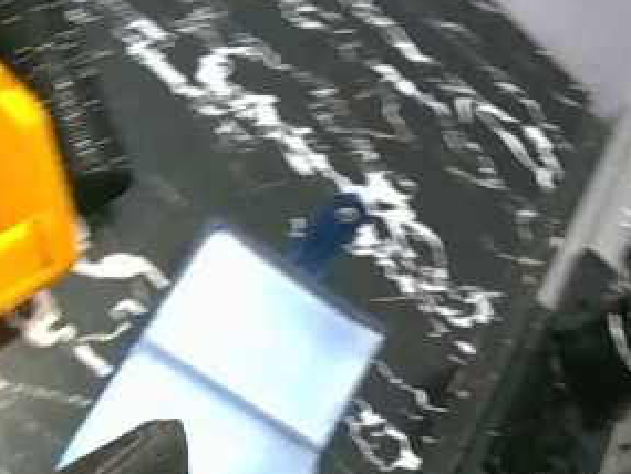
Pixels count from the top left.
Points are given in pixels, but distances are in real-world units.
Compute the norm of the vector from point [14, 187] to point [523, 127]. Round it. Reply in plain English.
About 37 cm apart.

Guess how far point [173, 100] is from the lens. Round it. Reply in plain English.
That's 47 cm.

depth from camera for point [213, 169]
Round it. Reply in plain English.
Somewhere near 46 cm.

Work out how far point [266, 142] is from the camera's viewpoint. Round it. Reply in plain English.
49 cm or so.

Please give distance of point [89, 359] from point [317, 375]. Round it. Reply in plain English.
Somewhere around 10 cm.

